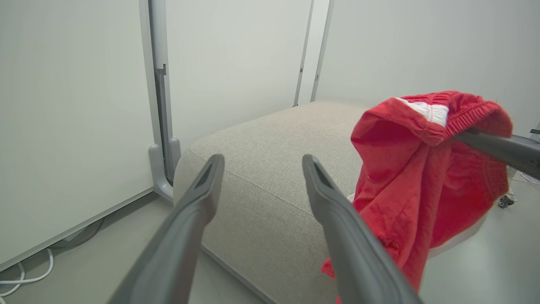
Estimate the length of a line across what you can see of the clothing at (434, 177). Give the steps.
Actual span ≈ 14.8 cm
Endpoints: (363, 113), (480, 218)
Span in the image = √((480 − 363)² + (218 − 113)²) = 157 px
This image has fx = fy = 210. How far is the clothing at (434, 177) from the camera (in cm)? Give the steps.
Depth = focal length × actual span ÷ span in the image = 210 × 14.8 ÷ 157 = 19.8 cm
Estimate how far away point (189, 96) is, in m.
0.762
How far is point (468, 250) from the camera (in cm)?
66.3
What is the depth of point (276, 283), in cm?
38.5
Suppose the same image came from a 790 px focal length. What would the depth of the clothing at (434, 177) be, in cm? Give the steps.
Depth = focal length × actual span ÷ span in the image = 790 × 14.8 ÷ 157 = 74.5 cm
